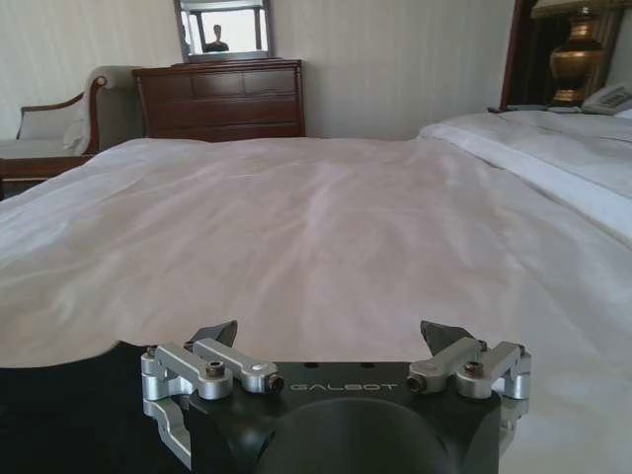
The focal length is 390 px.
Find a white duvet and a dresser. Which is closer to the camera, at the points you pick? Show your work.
White duvet: at (326, 244), depth: about 50.4 cm
Dresser: at (224, 101), depth: about 261.5 cm
Comparison: 50.4 < 261.5
Answer: white duvet
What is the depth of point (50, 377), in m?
0.301
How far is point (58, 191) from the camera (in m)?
0.790
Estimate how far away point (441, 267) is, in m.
0.445
